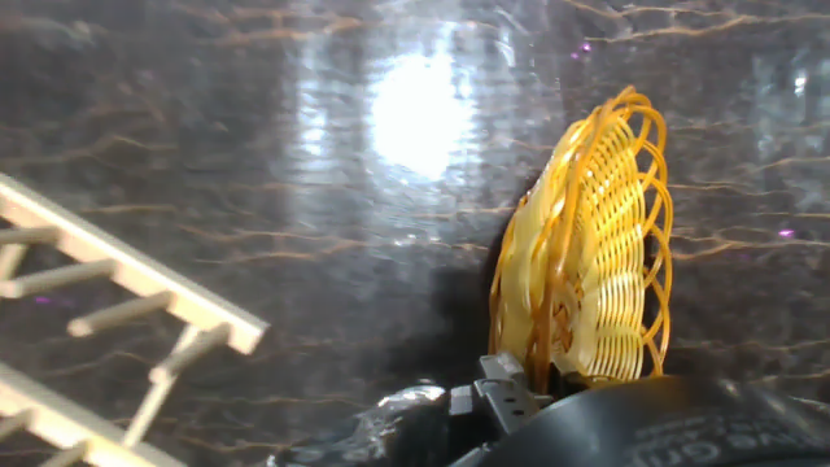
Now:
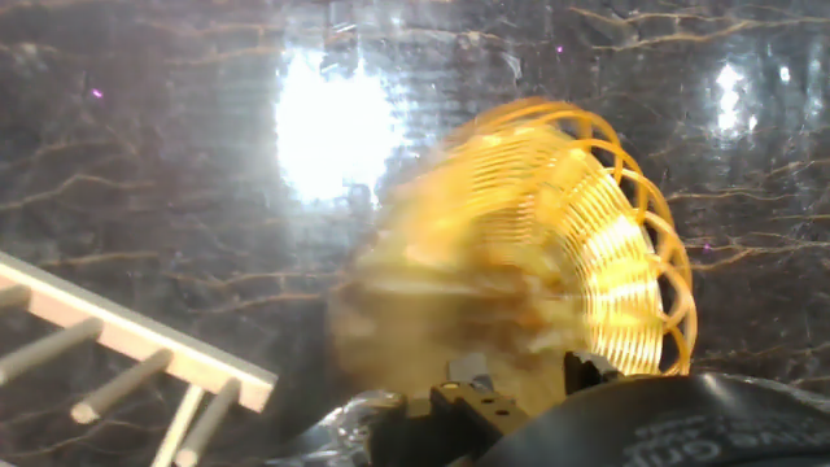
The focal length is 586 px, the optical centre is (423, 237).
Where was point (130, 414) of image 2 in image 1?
[136, 347]
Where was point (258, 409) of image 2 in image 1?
[247, 351]
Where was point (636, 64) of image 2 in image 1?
[628, 55]
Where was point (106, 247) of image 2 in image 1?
[133, 200]
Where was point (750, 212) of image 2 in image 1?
[736, 206]
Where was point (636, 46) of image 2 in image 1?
[629, 38]
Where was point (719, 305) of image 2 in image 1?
[699, 296]
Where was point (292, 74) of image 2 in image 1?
[303, 57]
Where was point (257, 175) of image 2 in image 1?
[264, 144]
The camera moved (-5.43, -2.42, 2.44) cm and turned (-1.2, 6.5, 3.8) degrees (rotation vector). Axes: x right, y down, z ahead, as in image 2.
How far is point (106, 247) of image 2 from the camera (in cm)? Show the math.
In image 1: (133, 200)
Lens distortion: small
With the camera's turn undone = (133, 200) rotated by (1.2, -6.5, -3.8) degrees = (42, 208)
Parallax in x = 42 - 106 = -64 px
Pixels from centre = 42 - 423 = -381 px
Depth = (focal length × move right - pixels from centre × move ahead) / parallax = (586 × (-5.43) - (-381) × 2.44) / (-64) = (-3181.98 - (-929.64)) / (-64) = -2252.34 / (-64) = 35.2 cm
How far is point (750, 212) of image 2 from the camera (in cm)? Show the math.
In image 1: (736, 206)
Lens distortion: small
With the camera's turn undone = (736, 206) rotated by (1.2, -6.5, -3.8) degrees = (653, 178)
Parallax in x = 653 - 750 = -97 px
Pixels from centre = 653 - 423 = 230 px
Depth = (focal length × move right - pixels from centre × move ahead) / parallax = (586 × (-5.43) - 230 × 2.44) / (-97) = (-3181.98 - 561.2) / (-97) = -3743.18 / (-97) = 38.6 cm
